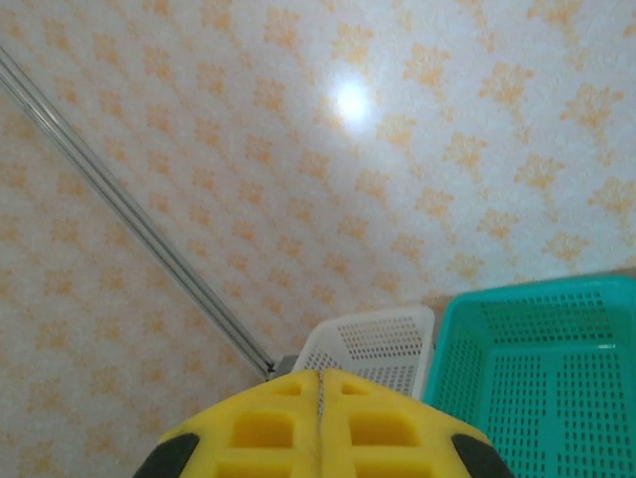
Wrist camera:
Q: How far off is the surface at x=354, y=433 from whoever took this picture, in millimetres?
A: 70
Q: Is the surface at x=303, y=377 nearer the camera than the surface at x=578, y=424, or is it the reverse?
A: surface at x=303, y=377
Q: I need to know: is the surface at x=517, y=442 nearer the camera than the surface at x=632, y=39 is?
A: Nope.
